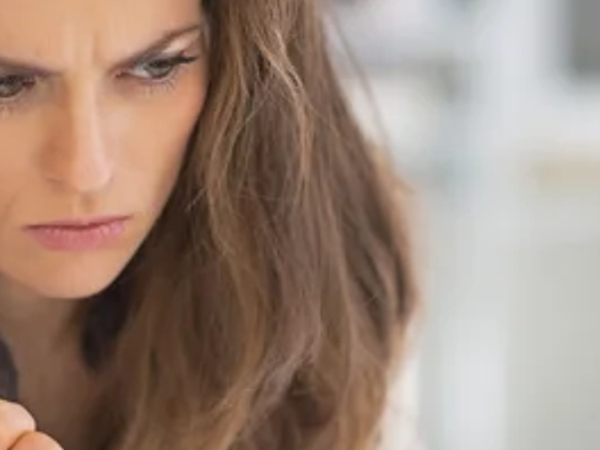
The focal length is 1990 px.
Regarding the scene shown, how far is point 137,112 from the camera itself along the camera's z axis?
3.33 ft

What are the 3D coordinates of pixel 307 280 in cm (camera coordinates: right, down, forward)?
(0, 3, 113)

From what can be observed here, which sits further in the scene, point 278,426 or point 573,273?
point 573,273

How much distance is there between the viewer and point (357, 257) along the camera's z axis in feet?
3.96

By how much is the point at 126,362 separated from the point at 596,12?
5.23 ft

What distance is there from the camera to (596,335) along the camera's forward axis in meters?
2.89

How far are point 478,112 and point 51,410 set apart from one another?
1313mm

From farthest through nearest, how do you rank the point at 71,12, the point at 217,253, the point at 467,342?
the point at 467,342 > the point at 217,253 > the point at 71,12

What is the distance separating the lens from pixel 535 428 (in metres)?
2.89

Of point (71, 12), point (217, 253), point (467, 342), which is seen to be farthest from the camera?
point (467, 342)

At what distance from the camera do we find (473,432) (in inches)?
100

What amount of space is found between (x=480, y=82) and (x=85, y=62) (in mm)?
1499

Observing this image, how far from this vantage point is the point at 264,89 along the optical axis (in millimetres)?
1062

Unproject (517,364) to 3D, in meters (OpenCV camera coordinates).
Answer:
(0.31, 0.20, 2.88)

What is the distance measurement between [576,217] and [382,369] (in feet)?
4.86

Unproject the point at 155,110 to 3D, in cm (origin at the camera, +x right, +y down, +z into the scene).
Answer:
(-7, -6, 102)

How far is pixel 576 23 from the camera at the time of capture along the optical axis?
8.73 ft

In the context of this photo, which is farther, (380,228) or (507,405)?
(507,405)

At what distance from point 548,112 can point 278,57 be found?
5.45 feet

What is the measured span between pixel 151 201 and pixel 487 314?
149 cm

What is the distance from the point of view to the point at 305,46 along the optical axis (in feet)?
3.59

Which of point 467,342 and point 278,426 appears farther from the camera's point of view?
point 467,342

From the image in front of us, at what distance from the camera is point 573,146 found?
268 centimetres
